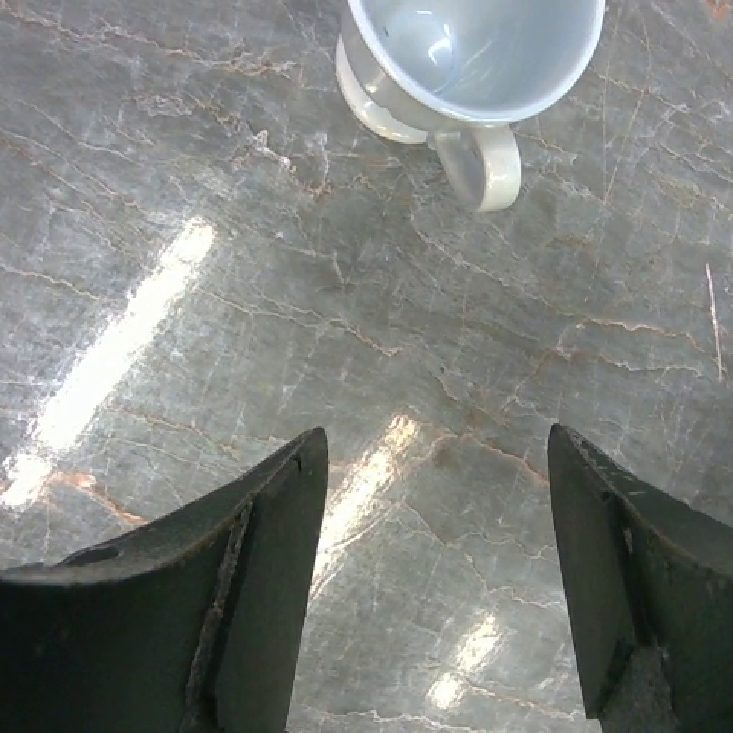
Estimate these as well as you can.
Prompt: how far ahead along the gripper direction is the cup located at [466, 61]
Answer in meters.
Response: 0.180 metres

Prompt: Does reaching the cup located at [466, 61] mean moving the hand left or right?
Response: Right

